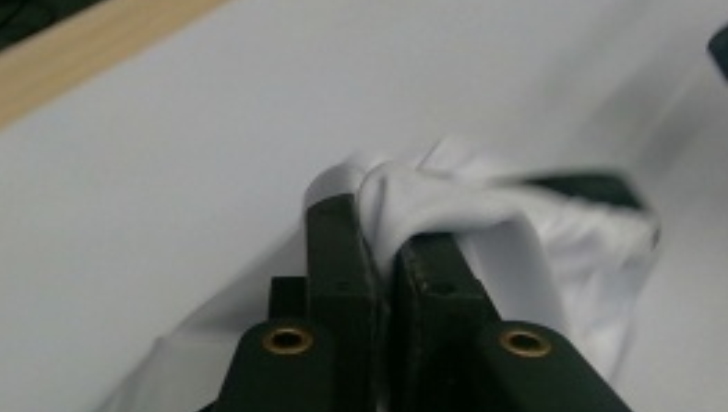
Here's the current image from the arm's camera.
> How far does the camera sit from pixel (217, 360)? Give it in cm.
25.1 cm
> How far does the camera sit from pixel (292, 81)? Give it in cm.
37.7 cm
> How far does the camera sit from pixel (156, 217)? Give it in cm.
30.2 cm
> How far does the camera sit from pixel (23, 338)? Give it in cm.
25.4 cm
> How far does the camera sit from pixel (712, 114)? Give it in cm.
37.6 cm
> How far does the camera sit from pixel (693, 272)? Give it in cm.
30.0 cm
